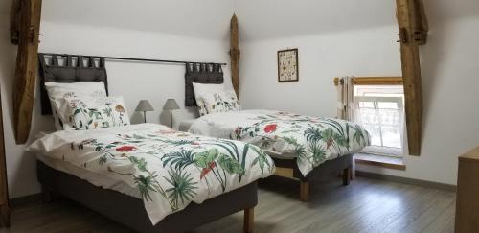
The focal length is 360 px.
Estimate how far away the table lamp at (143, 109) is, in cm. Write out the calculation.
Edge pixels: (141, 99), (145, 122)
Physical size ≈ 24.6 cm
Size in pixels = √((145 − 141)² + (122 − 99)²) = 23 px
Distance from the camera = focal length × physical size / size in pixels = 360 × 24.6 / 23 = 385.0 cm
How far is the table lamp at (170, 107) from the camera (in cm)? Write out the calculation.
Edge pixels: (169, 98), (171, 127)
Physical size ≈ 33.5 cm
Size in pixels = √((171 − 169)² + (127 − 98)²) = 29 px
Distance from the camera = focal length × physical size / size in pixels = 360 × 33.5 / 29 = 415.9 cm
